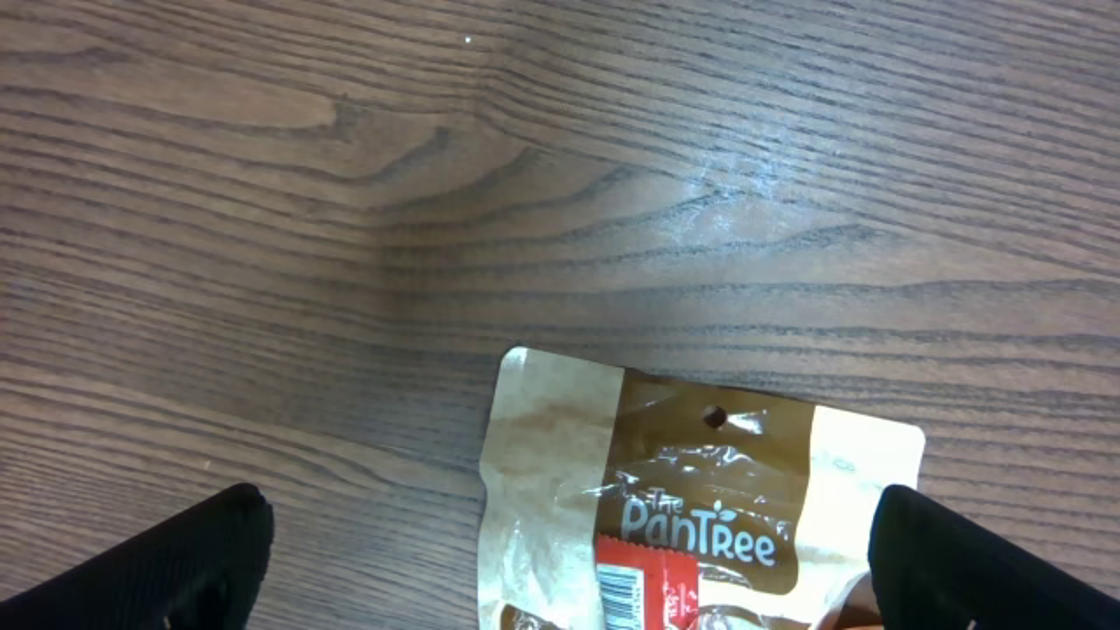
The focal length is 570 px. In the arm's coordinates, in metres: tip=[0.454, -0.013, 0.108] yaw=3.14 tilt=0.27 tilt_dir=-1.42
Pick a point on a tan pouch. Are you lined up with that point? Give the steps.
Tan pouch: at (732, 475)
Spot straight below the gripper: (573, 354)
Offset right in the image ≈ 0.055 m
Offset up in the image ≈ -0.037 m
Image right, in the arm's axes = (cos(yaw), sin(yaw)) = (cos(3.14), sin(3.14)) = (-1.000, 0.002)
Image up, in the arm's axes = (-sin(yaw), cos(yaw)) = (-0.002, -1.000)
Move = offset right × image right + offset up × image up = 0.055 × (-1.000, 0.002) + (-0.037) × (-0.002, -1.000) = (-0.055, 0.037) m
Target = tip + move = (0.454, -0.013) + (-0.055, 0.037) = (0.399, 0.024) m
Length of the move = √((-0.055)² + 0.037²) = 0.066 m
Lined up (within 0.02 m)? 0.066 ≥ 0.02, so no
